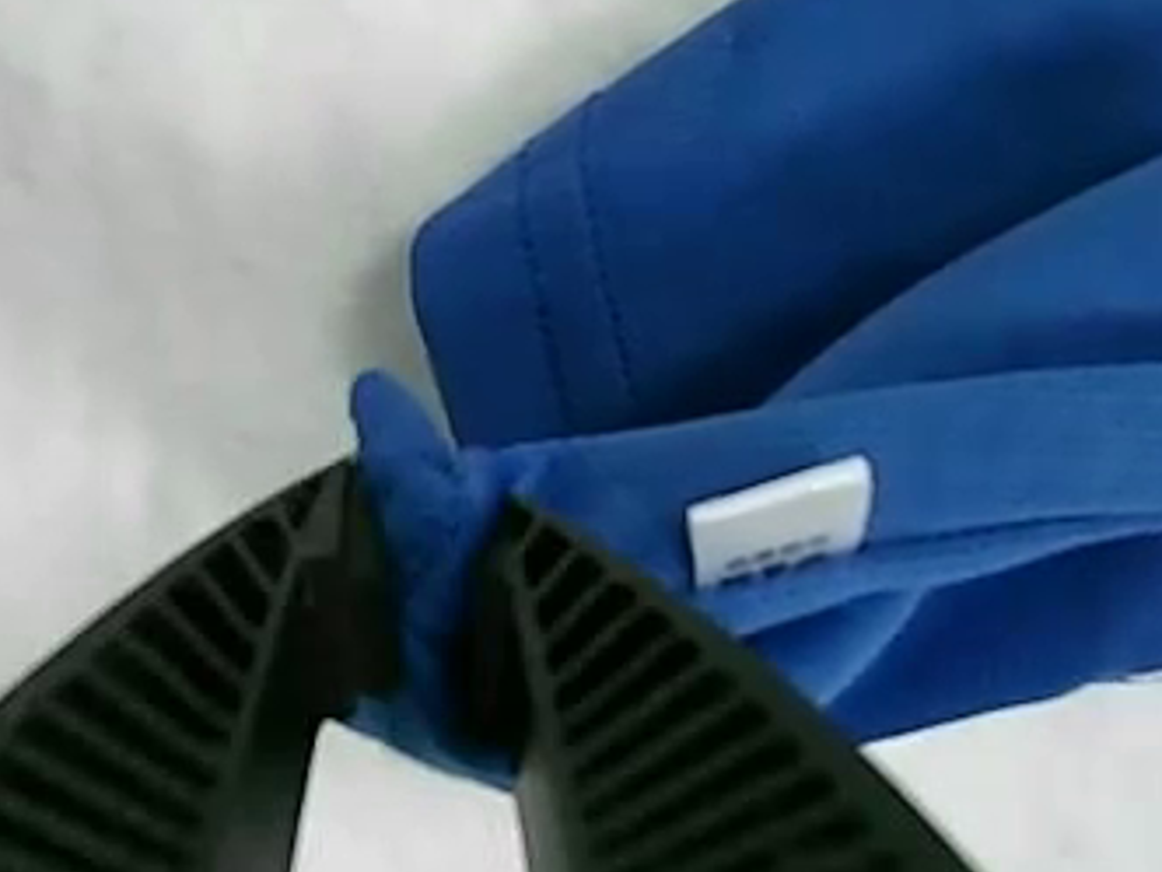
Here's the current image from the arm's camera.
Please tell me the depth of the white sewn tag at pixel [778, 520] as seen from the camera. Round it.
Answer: About 14cm
